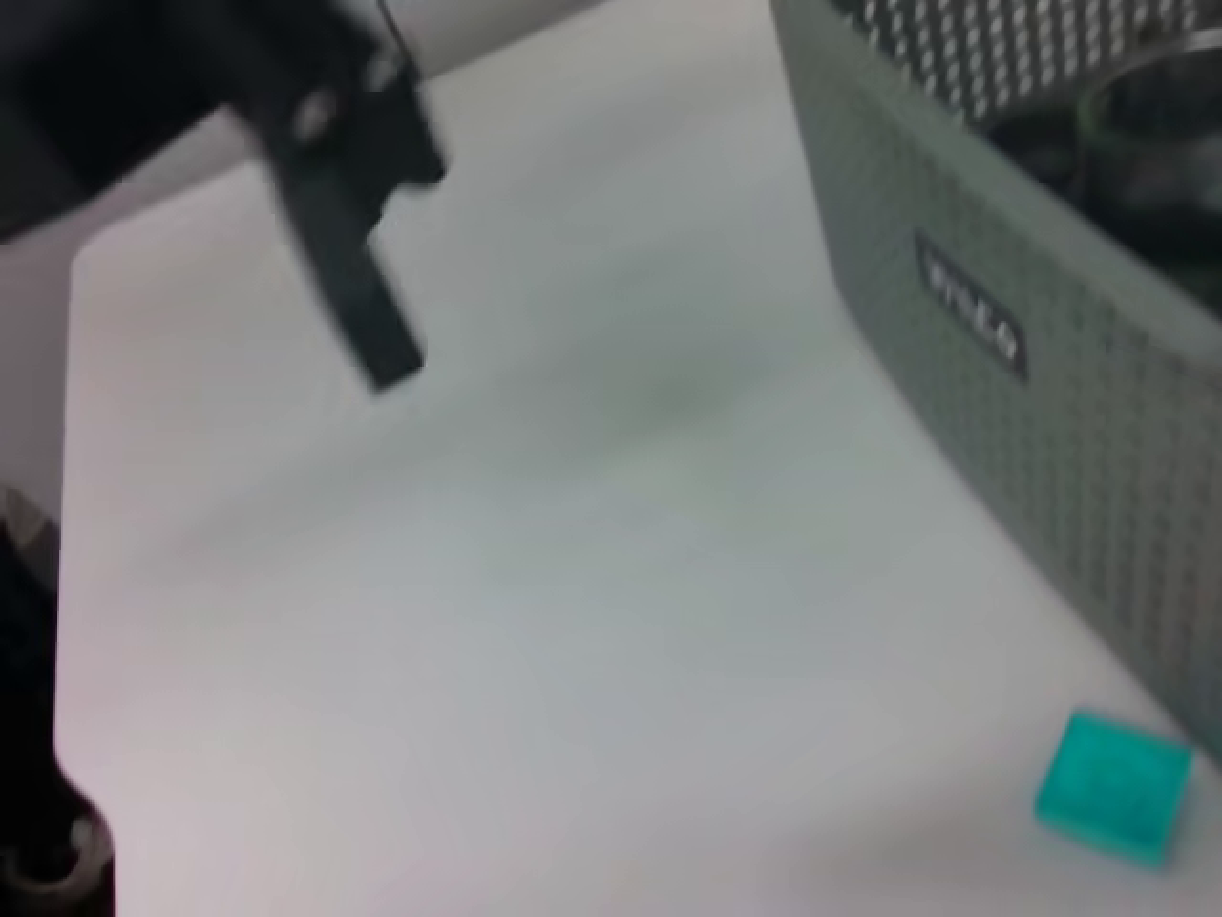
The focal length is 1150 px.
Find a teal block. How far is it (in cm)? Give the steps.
Pixel: (1117, 778)
Edge pixels: (1095, 848), (1134, 730)
Apparent size = √((1134 - 1095)² + (848 - 730)²) = 124 px
True size ≈ 3.3 cm
Distance = focal length × true size / apparent size = 1150 × 3.3 / 124 = 30.6 cm
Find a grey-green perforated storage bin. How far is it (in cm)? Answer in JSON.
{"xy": [1072, 402], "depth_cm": 27.2}
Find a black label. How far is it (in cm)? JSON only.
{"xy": [978, 314], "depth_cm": 30.1}
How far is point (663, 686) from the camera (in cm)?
37.6
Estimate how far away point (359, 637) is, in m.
0.430
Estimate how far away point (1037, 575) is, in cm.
36.2
